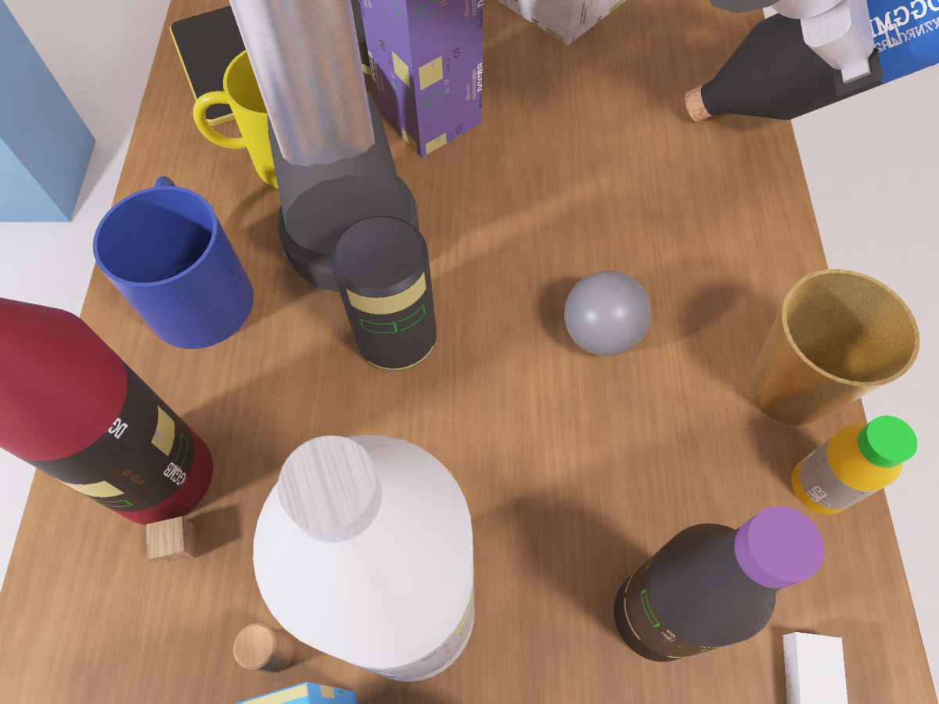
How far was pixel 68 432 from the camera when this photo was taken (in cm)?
37.8

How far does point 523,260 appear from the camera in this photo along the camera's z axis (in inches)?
24.71

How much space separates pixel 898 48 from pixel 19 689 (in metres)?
0.770

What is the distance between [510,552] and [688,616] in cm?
17.8

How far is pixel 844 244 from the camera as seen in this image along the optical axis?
1.412 meters

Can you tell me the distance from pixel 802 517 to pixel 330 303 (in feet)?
1.372

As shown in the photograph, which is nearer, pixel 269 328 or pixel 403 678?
pixel 403 678

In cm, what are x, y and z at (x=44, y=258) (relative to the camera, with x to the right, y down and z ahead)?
(-83.1, -18.3, 141.5)

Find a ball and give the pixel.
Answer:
[607,313]

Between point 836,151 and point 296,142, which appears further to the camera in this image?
point 836,151

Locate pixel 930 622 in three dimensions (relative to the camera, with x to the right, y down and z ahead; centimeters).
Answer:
(70.1, 41.1, 110.1)

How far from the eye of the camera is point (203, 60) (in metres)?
0.729

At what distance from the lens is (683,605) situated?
0.357 metres

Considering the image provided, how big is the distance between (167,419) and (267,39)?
9.53 inches

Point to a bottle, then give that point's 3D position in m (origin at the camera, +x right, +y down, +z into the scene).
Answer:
(854, 464), at (0.245, 0.071, 0.461)

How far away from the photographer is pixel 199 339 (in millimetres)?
579

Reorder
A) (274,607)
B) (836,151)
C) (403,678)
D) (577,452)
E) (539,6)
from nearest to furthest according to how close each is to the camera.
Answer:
(274,607) → (403,678) → (577,452) → (539,6) → (836,151)

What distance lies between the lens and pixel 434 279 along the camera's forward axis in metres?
0.620

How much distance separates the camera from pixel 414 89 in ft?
1.988
